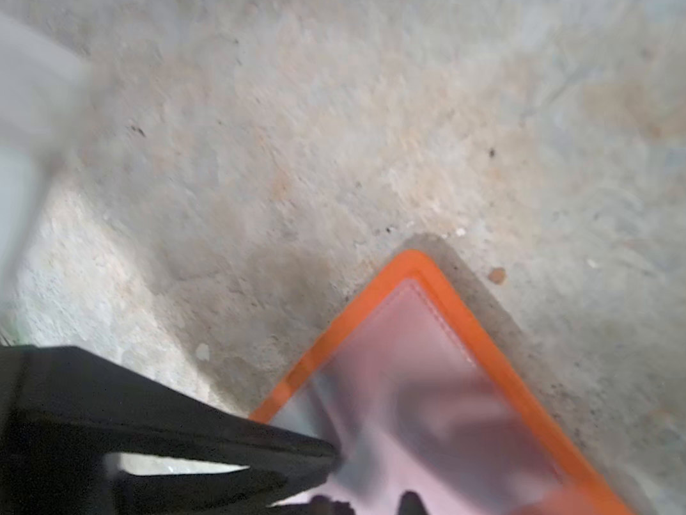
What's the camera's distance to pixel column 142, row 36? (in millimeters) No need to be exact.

163

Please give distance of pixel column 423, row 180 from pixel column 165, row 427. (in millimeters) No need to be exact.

81

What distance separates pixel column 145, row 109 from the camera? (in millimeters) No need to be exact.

168

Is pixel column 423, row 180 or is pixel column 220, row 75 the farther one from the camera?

pixel column 220, row 75

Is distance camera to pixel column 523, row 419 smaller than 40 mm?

No

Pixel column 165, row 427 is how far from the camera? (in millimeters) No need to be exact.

101

